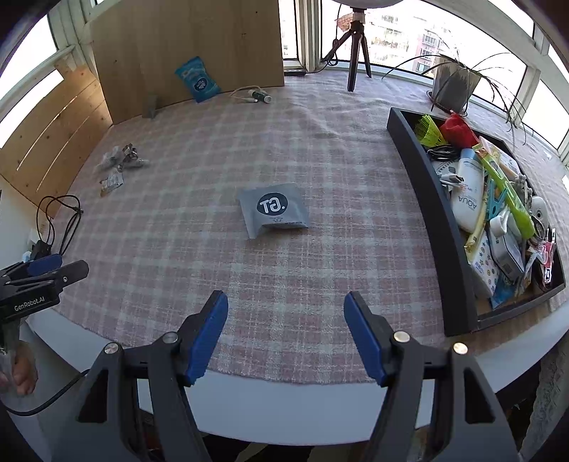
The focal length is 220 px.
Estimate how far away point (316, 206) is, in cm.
25.7
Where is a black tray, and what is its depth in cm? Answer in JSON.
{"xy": [461, 316], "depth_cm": 15.0}
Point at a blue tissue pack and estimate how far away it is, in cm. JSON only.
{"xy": [192, 73], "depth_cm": 37.4}
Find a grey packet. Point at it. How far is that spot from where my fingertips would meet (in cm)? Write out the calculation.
Where the fingertips would meet: pixel (287, 297), depth ≈ 12.9 cm
Grey packet: pixel (277, 206), depth ≈ 25.2 cm
Forward = object depth − fingertip depth = 25.2 − 12.9 = 12.3 cm
Right of the fingertips ≈ -1.1 cm
Down from the fingertips ≈ -7.2 cm
Total distance = √(forward² + right² + down²) = √(12.3² + (-1.1)² + (-7.2)²) = 14.3 cm
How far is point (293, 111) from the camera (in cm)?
36.4
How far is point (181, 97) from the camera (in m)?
0.435
